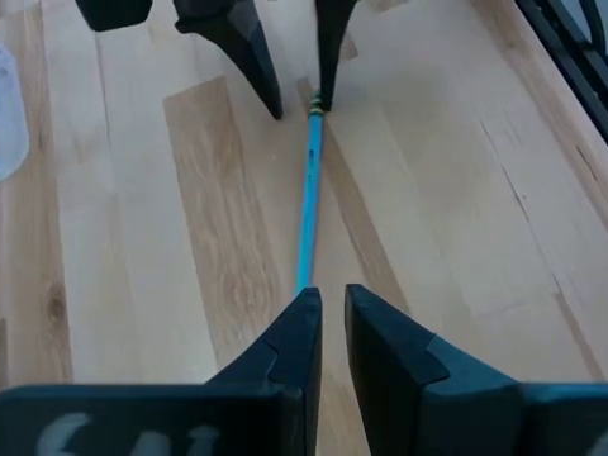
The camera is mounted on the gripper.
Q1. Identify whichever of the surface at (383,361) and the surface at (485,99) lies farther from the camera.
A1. The surface at (485,99)

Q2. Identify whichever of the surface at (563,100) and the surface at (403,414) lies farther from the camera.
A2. The surface at (563,100)

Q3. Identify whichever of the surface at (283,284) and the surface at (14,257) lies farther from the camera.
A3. The surface at (14,257)

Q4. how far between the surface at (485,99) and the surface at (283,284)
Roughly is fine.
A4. 157 mm

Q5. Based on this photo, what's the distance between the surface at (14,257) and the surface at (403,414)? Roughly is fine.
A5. 290 mm

